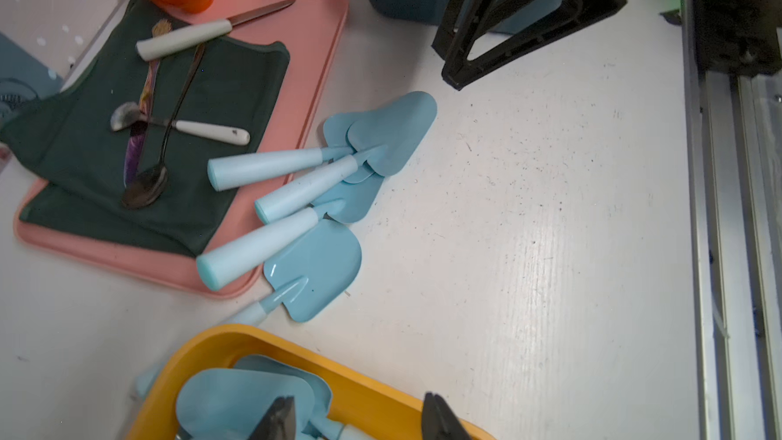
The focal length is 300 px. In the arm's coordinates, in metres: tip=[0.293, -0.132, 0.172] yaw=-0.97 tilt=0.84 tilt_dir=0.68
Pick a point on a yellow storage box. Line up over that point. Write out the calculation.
Yellow storage box: at (375, 393)
Spot straight below the gripper: (373, 384)
Error right in the picture ≈ 0.001 m
Error up in the picture ≈ -0.006 m
Picture right, in the arm's axes = (cos(yaw), sin(yaw)) = (cos(-0.97), sin(-0.97)) = (0.565, -0.825)
Picture up, in the arm's axes = (-sin(yaw), cos(yaw)) = (0.825, 0.565)
Move = error right · picture right + error up · picture up = 0.001 · (0.565, -0.825) + (-0.006) · (0.825, 0.565) = (-0.004, -0.004) m
Goal = tip + move = (0.293, -0.132) + (-0.004, -0.004) = (0.289, -0.136) m
Length of the move = √((-0.004)² + (-0.004)²) = 0.006 m
Lined up before moving (within 0.02 m)? 0.006 < 0.02, so yes
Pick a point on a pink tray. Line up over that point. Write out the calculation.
Pink tray: at (316, 73)
Spot straight below the gripper: (373, 384)
Error right in the picture ≈ -0.065 m
Error up in the picture ≈ 0.309 m
Picture right, in the arm's axes = (cos(yaw), sin(yaw)) = (cos(-0.97), sin(-0.97)) = (0.565, -0.825)
Picture up, in the arm's axes = (-sin(yaw), cos(yaw)) = (0.825, 0.565)
Move = error right · picture right + error up · picture up = -0.065 · (0.565, -0.825) + 0.309 · (0.825, 0.565) = (0.218, 0.228) m
Goal = tip + move = (0.293, -0.132) + (0.218, 0.228) = (0.511, 0.096) m
Length of the move = √(0.218² + 0.228²) = 0.315 m
Lined up before moving (within 0.02 m)? 0.315 ≥ 0.02, so no
